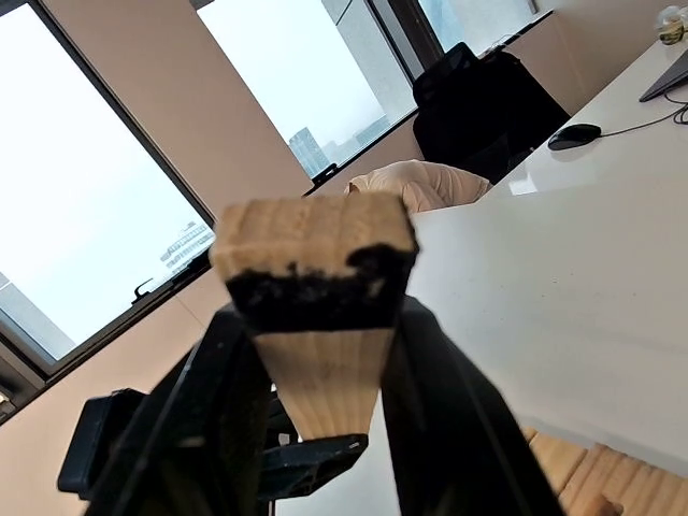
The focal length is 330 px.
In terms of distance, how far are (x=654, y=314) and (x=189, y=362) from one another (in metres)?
0.377

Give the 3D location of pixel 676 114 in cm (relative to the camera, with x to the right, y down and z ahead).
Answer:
(57.6, -27.5, 54.1)

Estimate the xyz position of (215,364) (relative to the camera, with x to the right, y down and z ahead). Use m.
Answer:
(-0.024, 0.017, 0.063)

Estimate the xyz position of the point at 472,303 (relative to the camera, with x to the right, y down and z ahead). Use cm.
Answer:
(19.1, 3.9, 46.4)

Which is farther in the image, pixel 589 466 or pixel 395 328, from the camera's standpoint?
pixel 589 466

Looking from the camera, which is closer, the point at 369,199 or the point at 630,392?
the point at 369,199

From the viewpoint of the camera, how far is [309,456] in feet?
0.399

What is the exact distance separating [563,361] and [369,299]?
325 mm

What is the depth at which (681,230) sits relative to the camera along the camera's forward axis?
33.6 cm

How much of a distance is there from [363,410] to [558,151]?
2.785ft

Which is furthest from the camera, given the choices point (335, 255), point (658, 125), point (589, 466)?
point (658, 125)

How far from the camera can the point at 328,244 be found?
0.182 ft

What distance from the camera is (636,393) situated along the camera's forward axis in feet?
0.800

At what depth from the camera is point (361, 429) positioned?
11.9cm

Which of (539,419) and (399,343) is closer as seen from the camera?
(399,343)

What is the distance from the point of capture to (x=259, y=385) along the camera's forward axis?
2.90 inches

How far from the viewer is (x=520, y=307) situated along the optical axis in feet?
1.301

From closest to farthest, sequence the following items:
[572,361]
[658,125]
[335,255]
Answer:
[335,255] < [572,361] < [658,125]

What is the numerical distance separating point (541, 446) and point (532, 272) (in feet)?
0.857

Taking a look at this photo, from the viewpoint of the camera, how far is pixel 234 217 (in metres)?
0.060

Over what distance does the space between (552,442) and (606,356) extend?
102 mm

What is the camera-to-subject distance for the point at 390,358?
7.5 centimetres

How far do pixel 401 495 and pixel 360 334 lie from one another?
0.035m
